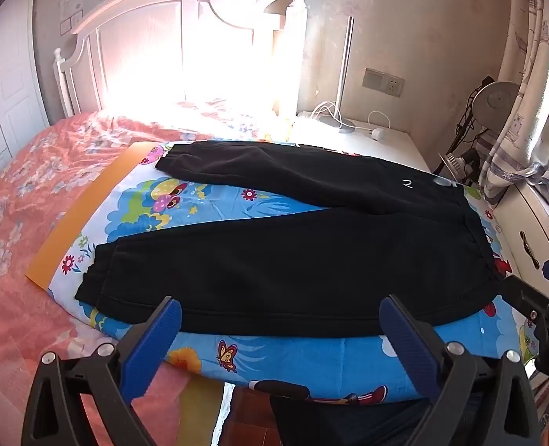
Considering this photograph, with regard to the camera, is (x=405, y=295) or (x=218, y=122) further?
(x=218, y=122)

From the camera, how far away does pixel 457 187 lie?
0.55 m

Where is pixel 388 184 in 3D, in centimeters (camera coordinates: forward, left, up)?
(53.7, -27.6, 9.6)

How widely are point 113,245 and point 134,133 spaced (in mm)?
618

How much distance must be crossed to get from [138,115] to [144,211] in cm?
70.9

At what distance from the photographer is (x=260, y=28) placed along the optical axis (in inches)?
28.43

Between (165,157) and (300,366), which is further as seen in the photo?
(165,157)

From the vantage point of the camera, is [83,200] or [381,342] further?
[83,200]

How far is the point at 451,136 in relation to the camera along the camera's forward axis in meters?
0.87

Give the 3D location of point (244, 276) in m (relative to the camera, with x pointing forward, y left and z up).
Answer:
(0.367, 0.047, -0.082)

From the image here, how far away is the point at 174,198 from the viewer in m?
0.54

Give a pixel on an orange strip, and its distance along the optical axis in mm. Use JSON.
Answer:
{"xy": [87, 209], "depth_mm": 498}

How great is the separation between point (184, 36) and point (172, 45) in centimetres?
7.7

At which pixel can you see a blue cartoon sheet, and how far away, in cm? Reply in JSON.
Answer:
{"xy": [321, 361], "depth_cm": 28.8}

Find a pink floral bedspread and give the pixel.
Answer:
(21,209)

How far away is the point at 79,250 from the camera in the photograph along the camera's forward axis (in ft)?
1.34

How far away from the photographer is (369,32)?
67.2cm

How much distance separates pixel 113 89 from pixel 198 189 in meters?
1.10

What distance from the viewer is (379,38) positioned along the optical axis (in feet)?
2.23

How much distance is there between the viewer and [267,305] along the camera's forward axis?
333mm
